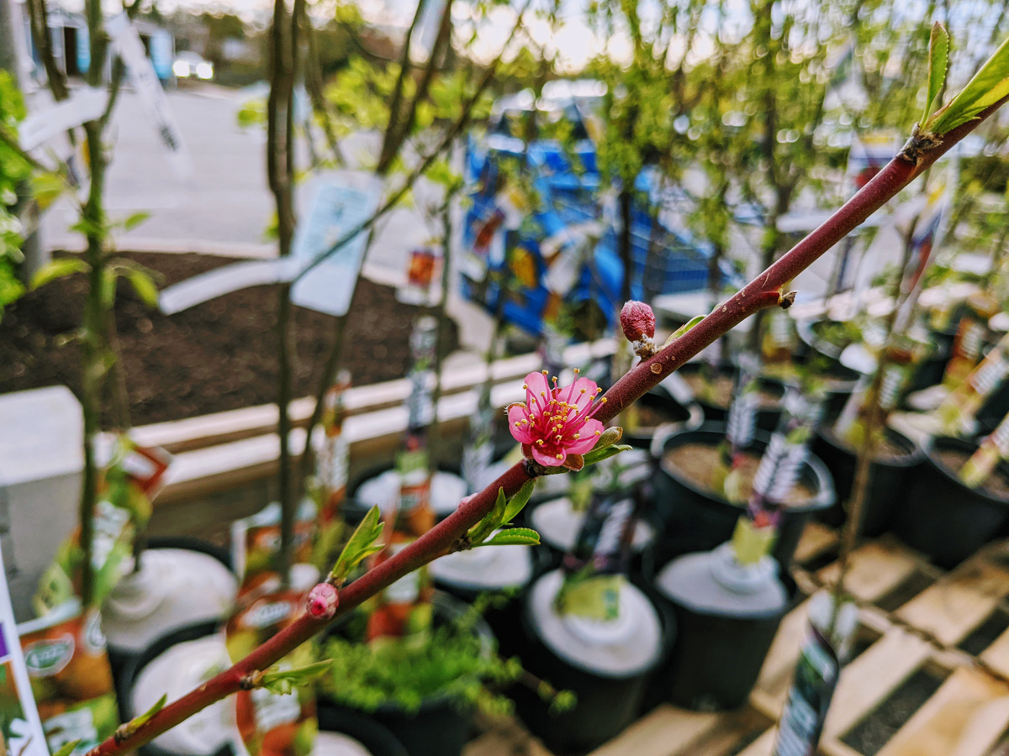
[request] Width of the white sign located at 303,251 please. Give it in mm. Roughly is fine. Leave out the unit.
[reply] 74
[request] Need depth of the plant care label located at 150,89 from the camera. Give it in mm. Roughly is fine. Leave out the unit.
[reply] 688
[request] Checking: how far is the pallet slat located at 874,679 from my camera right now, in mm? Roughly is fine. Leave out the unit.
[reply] 1070
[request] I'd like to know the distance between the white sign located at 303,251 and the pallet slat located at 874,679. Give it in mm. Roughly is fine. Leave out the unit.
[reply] 859
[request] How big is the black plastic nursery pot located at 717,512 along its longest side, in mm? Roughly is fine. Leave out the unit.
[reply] 271
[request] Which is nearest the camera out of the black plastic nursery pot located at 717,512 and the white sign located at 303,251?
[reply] white sign
